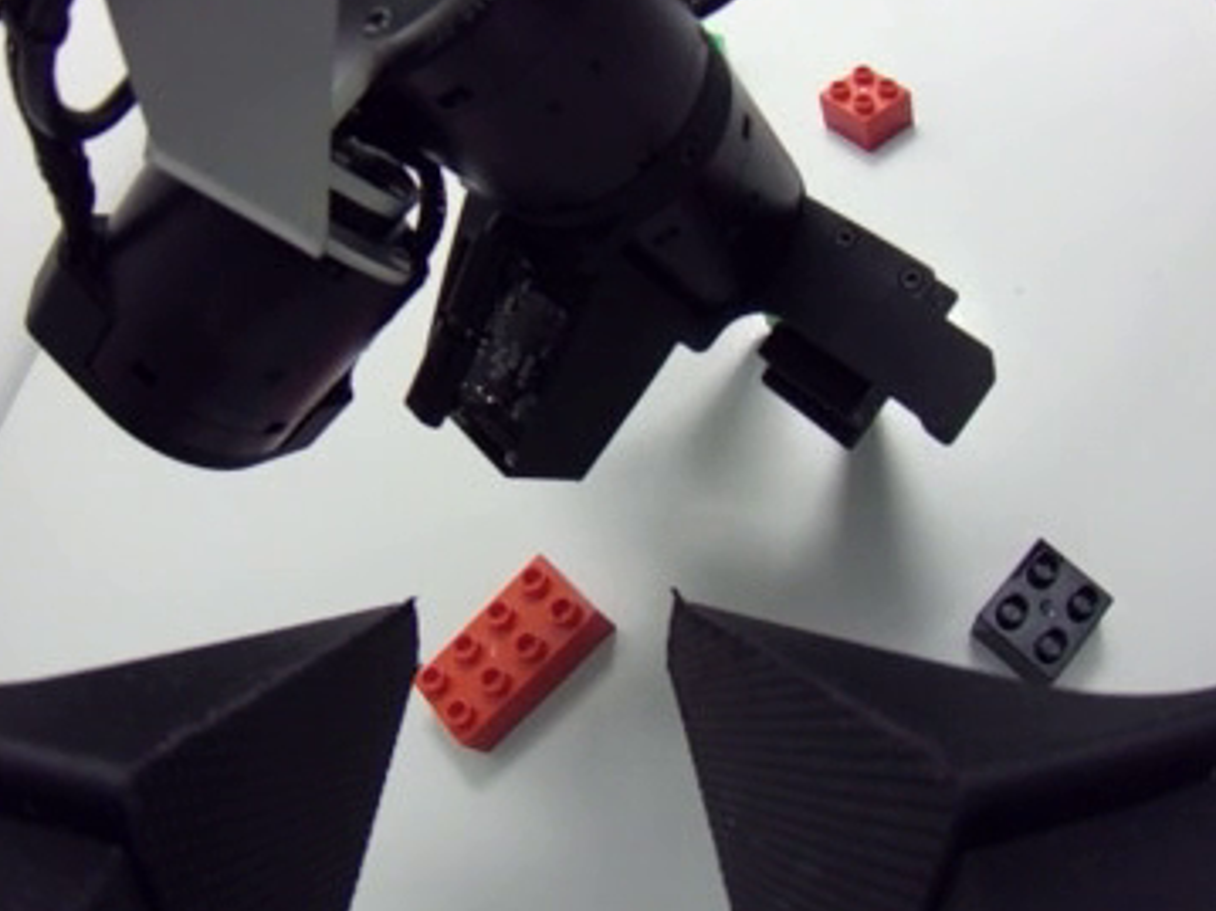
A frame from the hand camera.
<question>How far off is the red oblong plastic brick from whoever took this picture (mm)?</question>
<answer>241</answer>
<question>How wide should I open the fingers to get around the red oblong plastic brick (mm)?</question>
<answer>36</answer>
